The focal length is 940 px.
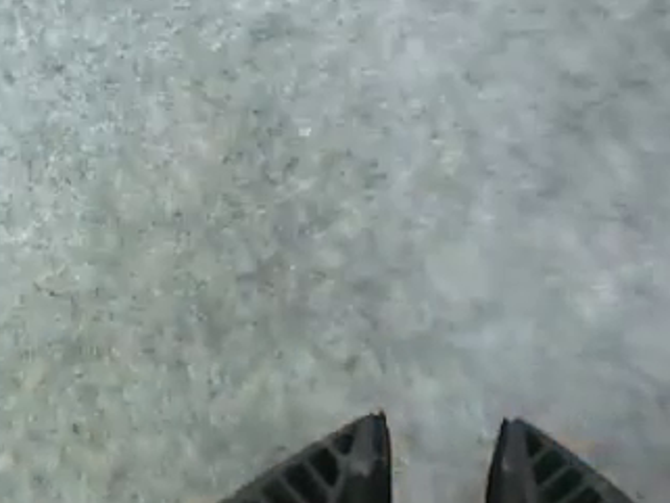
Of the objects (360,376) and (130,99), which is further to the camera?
(130,99)

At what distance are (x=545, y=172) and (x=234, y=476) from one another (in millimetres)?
96

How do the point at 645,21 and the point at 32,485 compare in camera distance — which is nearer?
the point at 645,21

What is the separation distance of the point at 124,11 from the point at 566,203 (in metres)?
0.119

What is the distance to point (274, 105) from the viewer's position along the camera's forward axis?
22.0cm

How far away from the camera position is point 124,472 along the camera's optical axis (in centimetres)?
22.5

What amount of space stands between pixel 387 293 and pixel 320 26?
6.3 centimetres

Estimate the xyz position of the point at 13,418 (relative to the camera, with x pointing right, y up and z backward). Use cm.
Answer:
(-7.7, -4.1, -23.9)

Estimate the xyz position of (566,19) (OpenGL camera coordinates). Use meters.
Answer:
(0.048, 0.048, -0.194)

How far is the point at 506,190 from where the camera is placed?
0.196m

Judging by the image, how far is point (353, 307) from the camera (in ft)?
0.677

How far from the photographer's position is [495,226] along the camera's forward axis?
7.70 inches

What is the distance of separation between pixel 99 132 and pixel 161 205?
2.5cm

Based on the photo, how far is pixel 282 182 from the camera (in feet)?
0.710

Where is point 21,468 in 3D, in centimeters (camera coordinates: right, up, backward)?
(-7.5, -5.3, -23.7)

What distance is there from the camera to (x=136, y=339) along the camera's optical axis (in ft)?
0.744

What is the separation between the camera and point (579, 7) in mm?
194

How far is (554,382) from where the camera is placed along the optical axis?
0.187 meters

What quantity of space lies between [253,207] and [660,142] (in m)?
0.091

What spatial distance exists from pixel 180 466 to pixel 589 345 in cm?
9.7

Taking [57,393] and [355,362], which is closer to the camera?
[355,362]
